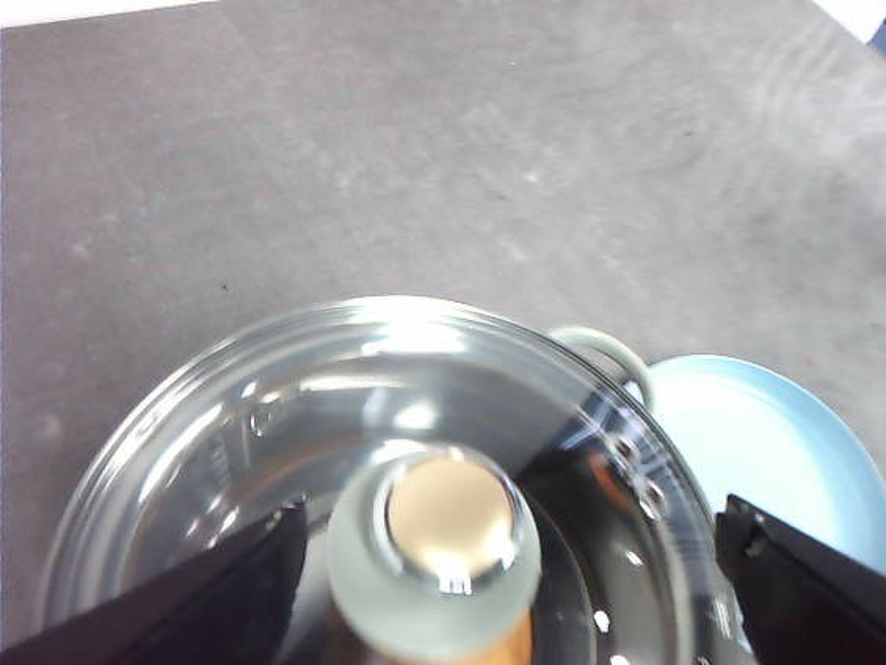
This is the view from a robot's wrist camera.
The handle sits 23.9 cm from the gripper's fingertips.
Distance from the fingertips to the light-blue plate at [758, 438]: 41.0 cm.
The left/right displacement of the lid at [510, 588] relative to the tool tip is 0.1 cm left.
Measured along the approach axis, the fingertips are short of the lid at [510, 588] by 7.3 cm.
